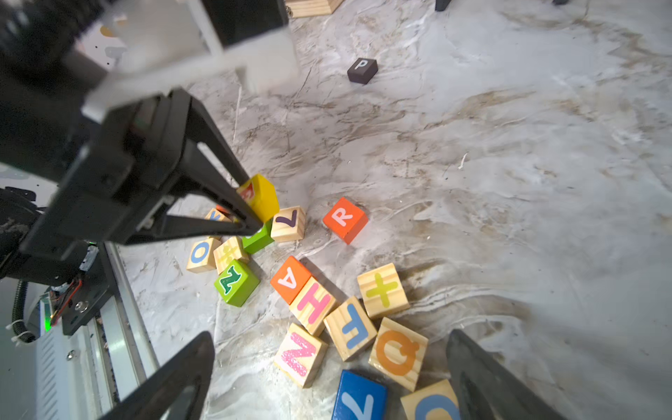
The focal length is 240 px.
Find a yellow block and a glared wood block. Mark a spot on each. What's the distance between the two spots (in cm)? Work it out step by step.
Yellow block: at (257, 190), depth ≈ 17.5 cm
Glared wood block: at (383, 296), depth ≈ 16.8 cm
Difference in the image plane ≈ 11.6 cm
Depth difference = 17.5 − 16.8 = 0.7 cm
Straight-line distance = √(difference in the image plane² + depth difference²) = √(11.6² + 0.7²) = 11.6 cm
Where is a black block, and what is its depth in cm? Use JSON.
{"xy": [362, 70], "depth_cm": 31.1}
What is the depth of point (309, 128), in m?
0.317
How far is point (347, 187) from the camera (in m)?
0.247
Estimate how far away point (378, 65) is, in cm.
32.9
